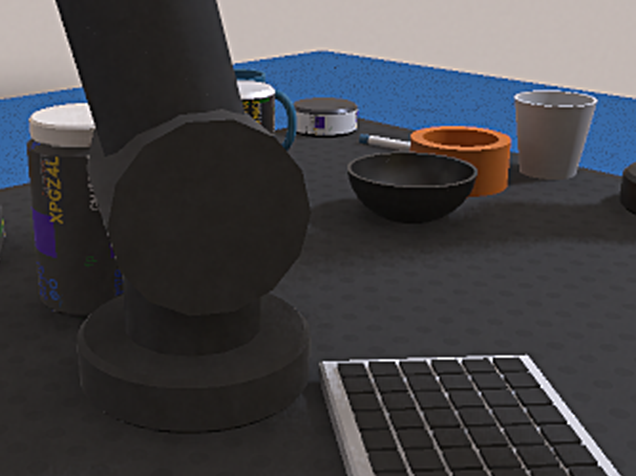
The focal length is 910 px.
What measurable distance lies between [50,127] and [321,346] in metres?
0.233

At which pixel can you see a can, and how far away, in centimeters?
(325, 117), 113.7 centimeters

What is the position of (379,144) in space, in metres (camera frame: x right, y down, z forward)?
(0.072, -0.111, 1.105)

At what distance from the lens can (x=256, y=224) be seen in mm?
487

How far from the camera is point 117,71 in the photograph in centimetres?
46.0

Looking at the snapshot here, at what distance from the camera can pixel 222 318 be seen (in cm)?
51.9

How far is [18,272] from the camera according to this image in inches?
28.36

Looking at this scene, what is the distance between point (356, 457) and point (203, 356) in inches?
4.25

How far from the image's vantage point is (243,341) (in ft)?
1.759

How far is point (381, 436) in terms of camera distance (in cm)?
48.4

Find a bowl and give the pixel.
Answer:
[417, 173]

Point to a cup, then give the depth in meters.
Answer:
[552, 132], 0.967 meters

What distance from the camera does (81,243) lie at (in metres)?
0.618

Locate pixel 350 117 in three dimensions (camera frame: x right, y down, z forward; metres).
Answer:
(0.040, -0.150, 1.153)

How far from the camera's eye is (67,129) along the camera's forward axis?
1.945 feet
